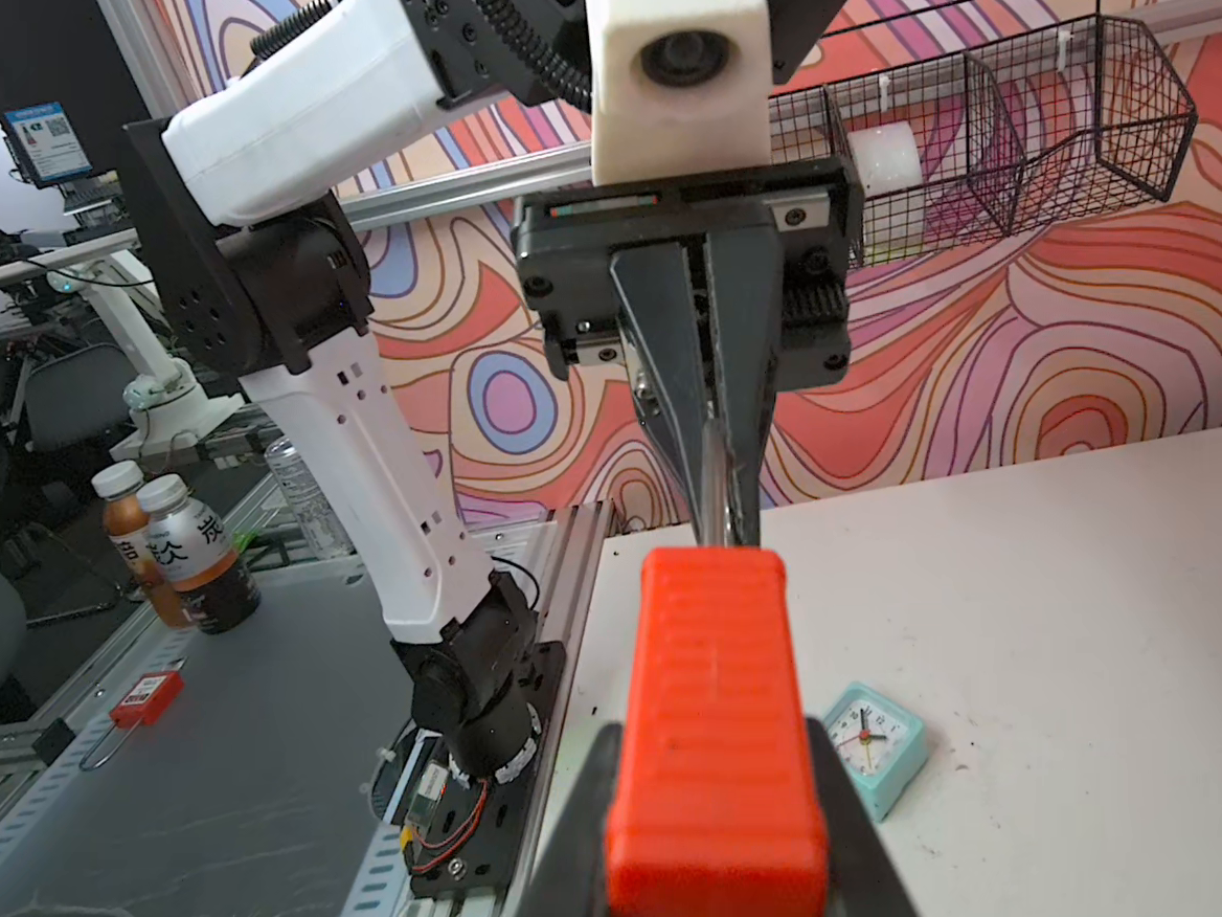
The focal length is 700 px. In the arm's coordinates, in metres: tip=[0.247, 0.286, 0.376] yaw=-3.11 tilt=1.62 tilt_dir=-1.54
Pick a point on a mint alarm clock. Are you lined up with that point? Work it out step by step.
Mint alarm clock: at (873, 738)
Where the gripper would land if it went straight down: (692, 759)
Error right in the picture: about 0.063 m
Error up in the picture: about 0.269 m
Picture right, in the arm's axes = (cos(yaw), sin(yaw)) = (cos(-3.11), sin(-3.11)) = (-1.000, -0.032)
Picture up, in the arm's axes = (-sin(yaw), cos(yaw)) = (0.032, -1.000)
Move = error right * picture right + error up * picture up = 0.063 * (-1.000, -0.032) + 0.269 * (0.032, -1.000) = (-0.054, -0.271) m
Goal = tip + move = (0.247, 0.286) + (-0.054, -0.271) = (0.193, 0.015) m
Distance to move = sqrt((-0.054)^2 + (-0.271)^2) = 0.276 m
Lined up (within 0.02 m)? 0.276 >= 0.02, so no
